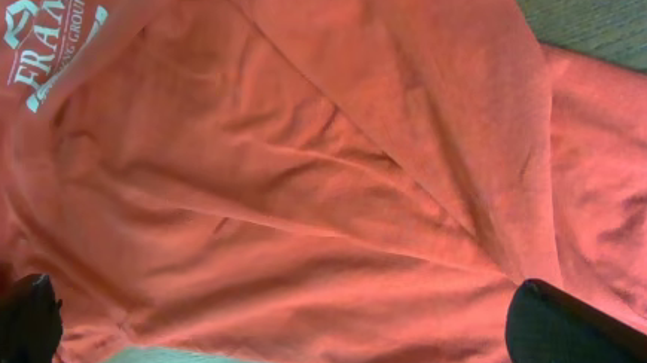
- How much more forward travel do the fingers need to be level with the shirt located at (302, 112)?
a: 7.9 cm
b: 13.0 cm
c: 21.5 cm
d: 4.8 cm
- c
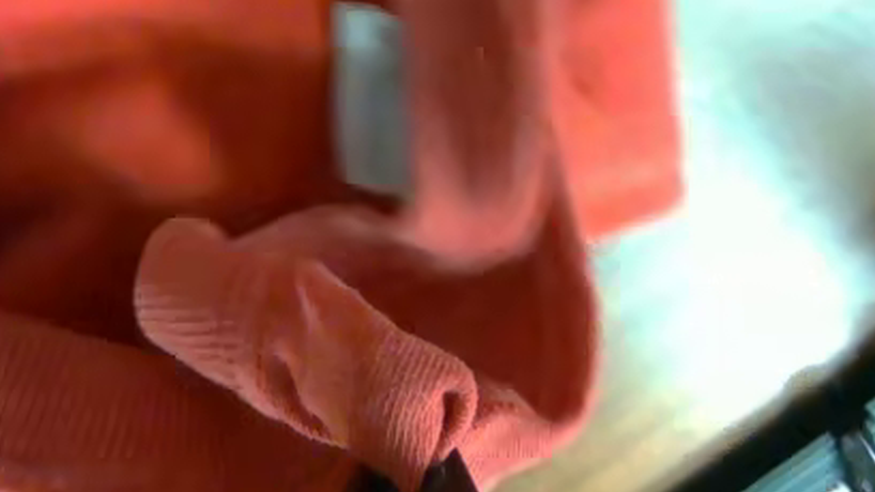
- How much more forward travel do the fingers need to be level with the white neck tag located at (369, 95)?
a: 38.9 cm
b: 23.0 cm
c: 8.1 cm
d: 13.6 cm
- c
